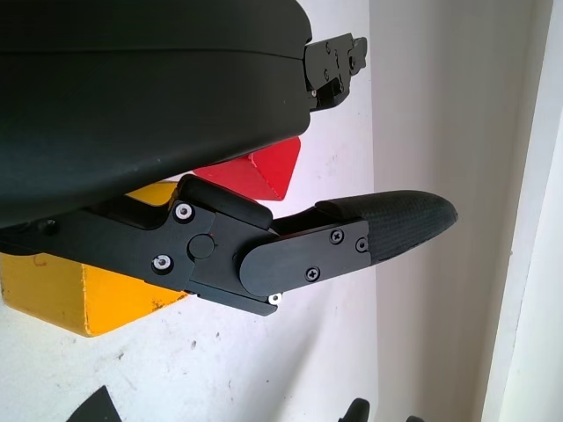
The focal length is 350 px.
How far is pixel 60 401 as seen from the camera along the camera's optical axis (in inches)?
5.40

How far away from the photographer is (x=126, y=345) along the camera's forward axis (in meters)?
0.167

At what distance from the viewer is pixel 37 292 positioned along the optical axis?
4.36 inches

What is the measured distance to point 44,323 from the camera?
0.130 metres

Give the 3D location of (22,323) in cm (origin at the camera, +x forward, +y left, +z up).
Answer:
(12.3, 9.3, -4.1)

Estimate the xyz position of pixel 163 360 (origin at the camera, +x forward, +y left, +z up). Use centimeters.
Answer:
(19.2, 6.6, -8.5)

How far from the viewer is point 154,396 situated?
0.188m

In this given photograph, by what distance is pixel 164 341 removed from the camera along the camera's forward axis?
192 millimetres

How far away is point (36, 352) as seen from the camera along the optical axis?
127mm

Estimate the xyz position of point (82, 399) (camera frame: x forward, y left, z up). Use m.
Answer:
(0.146, 0.085, -0.082)

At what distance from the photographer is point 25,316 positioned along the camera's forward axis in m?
0.124

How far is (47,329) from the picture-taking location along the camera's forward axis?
0.430ft
